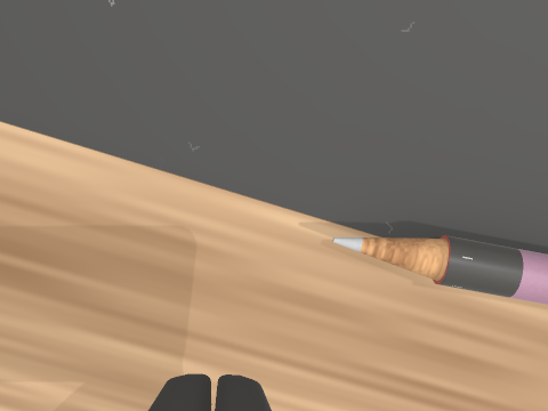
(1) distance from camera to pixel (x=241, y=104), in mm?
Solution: ~130mm
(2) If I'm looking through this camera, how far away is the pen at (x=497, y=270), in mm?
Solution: ~134mm
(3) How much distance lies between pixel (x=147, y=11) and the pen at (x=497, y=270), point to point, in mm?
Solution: ~81mm
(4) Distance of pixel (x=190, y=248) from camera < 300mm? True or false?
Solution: true
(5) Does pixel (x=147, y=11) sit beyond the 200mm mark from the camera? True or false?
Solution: false
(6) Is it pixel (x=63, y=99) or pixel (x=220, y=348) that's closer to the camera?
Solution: pixel (x=63, y=99)
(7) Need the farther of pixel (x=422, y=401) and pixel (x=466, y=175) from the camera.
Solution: pixel (x=422, y=401)
